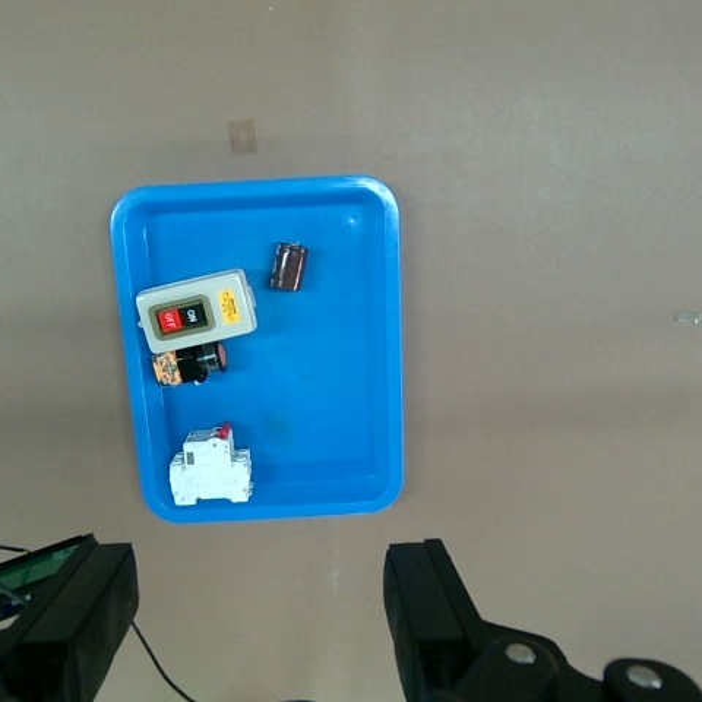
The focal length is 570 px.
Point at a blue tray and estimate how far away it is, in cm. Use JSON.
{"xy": [310, 388], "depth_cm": 57.8}
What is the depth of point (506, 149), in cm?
53.0
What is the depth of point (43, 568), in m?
0.400
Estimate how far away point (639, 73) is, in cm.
51.6
